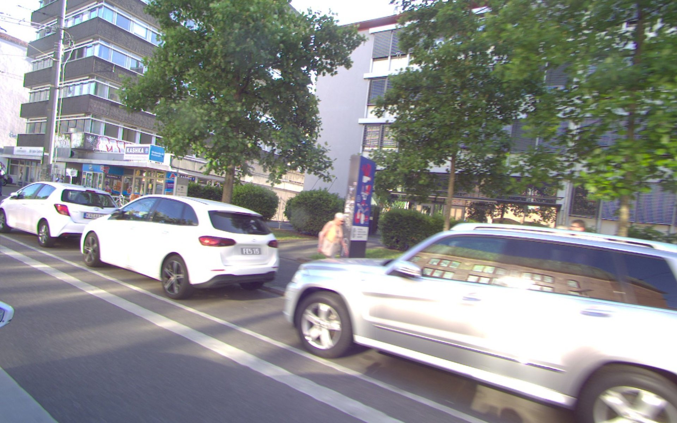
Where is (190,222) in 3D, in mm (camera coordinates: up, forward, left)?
(-21, 5401, 2321)

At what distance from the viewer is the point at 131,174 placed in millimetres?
26543

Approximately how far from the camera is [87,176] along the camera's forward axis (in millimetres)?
26308

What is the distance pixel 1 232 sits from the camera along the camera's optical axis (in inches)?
365

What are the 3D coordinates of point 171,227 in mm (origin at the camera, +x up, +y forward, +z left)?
(-101, 5540, 2676)

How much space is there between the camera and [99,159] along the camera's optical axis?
91.9ft

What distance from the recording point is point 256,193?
702 inches

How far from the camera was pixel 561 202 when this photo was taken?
64.0ft

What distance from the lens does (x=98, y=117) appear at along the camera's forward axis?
29.4 meters

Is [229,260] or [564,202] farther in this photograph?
[564,202]

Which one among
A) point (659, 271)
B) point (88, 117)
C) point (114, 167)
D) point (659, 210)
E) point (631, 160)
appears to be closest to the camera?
point (659, 271)

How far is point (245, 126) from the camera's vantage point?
43.2 ft

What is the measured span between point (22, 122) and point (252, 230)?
2030 inches

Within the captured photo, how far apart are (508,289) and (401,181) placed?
9784mm

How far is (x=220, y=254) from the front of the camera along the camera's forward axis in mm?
5203

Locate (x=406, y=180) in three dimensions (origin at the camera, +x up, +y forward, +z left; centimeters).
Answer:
(142, 1278, -245)

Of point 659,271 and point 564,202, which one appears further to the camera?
point 564,202

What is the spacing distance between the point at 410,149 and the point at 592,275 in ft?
30.8

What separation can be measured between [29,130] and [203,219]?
51.4 m

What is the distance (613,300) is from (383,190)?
9774 millimetres

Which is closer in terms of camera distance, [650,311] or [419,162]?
[650,311]

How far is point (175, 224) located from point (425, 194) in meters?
9.42

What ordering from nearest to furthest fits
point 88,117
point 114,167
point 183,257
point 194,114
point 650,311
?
point 650,311 → point 183,257 → point 194,114 → point 114,167 → point 88,117
